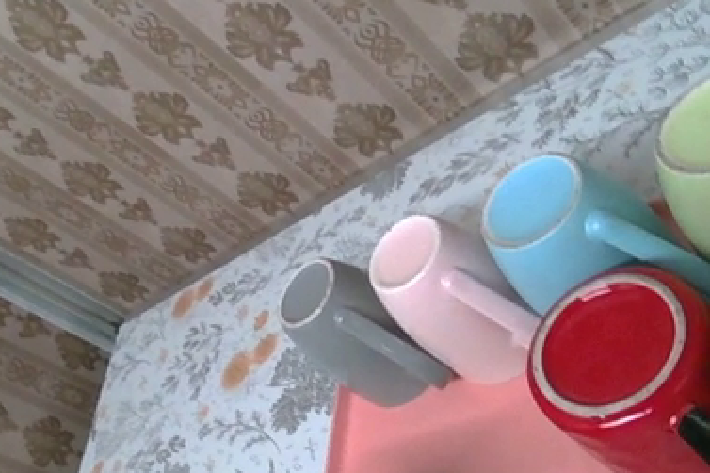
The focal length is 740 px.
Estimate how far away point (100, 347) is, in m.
1.025
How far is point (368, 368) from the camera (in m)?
0.489
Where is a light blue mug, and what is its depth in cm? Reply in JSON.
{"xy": [564, 223], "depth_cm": 35.0}
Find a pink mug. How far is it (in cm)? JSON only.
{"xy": [434, 274], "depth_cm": 40.8}
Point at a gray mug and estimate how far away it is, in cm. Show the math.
Location: (330, 308)
Endpoints: (297, 270), (409, 400)
Size in the image = √((409 - 297)² + (400 - 270)²) = 172 px
Actual size ≈ 11.8 cm
Depth = focal length · actual size / size in the image = 740 · 11.8 / 172 = 50.8 cm
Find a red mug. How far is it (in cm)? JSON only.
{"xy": [628, 355], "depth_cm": 31.4}
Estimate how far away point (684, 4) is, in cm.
49.9
